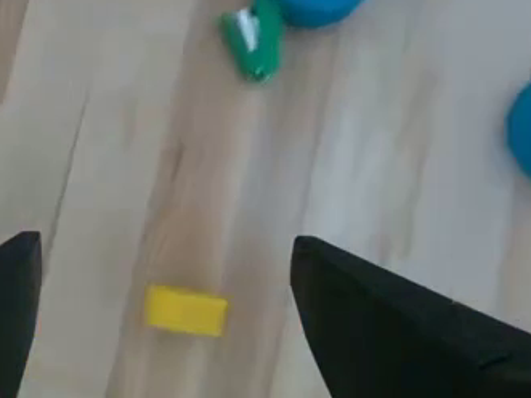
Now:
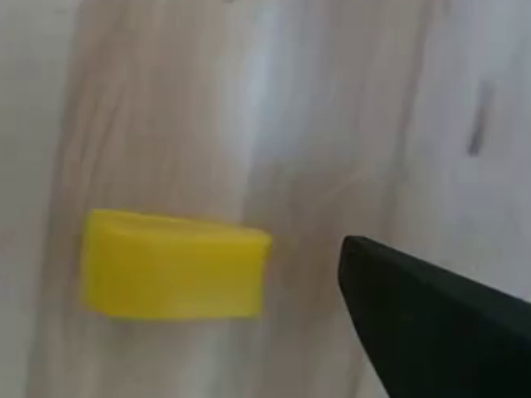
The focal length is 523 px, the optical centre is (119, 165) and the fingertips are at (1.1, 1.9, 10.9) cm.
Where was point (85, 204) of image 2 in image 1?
[148, 282]
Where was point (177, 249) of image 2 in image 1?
[187, 302]
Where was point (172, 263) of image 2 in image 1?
[184, 308]
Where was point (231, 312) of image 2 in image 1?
[210, 332]
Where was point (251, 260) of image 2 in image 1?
[219, 311]
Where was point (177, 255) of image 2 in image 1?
[187, 305]
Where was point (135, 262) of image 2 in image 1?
[169, 306]
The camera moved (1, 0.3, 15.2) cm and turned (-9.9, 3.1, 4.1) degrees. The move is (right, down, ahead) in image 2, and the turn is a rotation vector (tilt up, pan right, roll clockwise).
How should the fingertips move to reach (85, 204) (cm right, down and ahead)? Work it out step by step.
Same point in image 1: (148, 282)
Lens distortion: small
With the camera's turn undone = (148, 282) rotated by (9.9, -3.1, -4.1) degrees = (124, 188)
Disparity in x = 124 − 85 = 39 px
Pixels from centre = 124 − 119 = 5 px
Depth = (focal length × move right − pixels from centre × move ahead) / disparity = (523 × 1 − 5 × 15.2) / 39 = (523 − 76) / 39 = 447 / 39 = 11.5 cm
Right of the camera = (x − centre x) × depth / focal length = (85 − 119) × 11.5 / 523 = -0.7 cm
Down from the camera = (y − centre y) × depth / focal length = (204 − 165) × 11.5 / 523 = 0.9 cm
Offset = (right, down, depth) − fingertips = (-0.7, 0.9, 11.5) − (1.1, 1.9, 10.9) = (-1.8, -1.0, 0.6) cm
Between the fingers? maybe
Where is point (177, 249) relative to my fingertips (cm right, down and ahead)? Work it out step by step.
Same point in image 1: (187, 302)
Lens distortion: small
With the camera's turn undone = (187, 302) rotated by (9.9, -3.1, -4.1) degrees = (163, 204)
Disparity in y = 204 − 249 = -45 px
Pixels from centre = 204 − 165 = 39 px
Depth = (focal length × move down − pixels from centre × move ahead) / disparity = (523 × 0.3 − 39 × 15.2) / (-45) = (156.9 − 592.8) / (-45) = -435.9 / (-45) = 9.7 cm
Right of the camera = (x − centre x) × depth / focal length = (177 − 119) × 9.7 / 523 = 1.1 cm
Down from the camera = (y − centre y) × depth / focal length = (249 − 165) × 9.7 / 523 = 1.6 cm
Offset = (right, down, depth) − fingertips = (1.1, 1.6, 9.7) − (1.1, 1.9, 10.9) = (0.0, -0.3, -1.2) cm
Between the fingers? yes
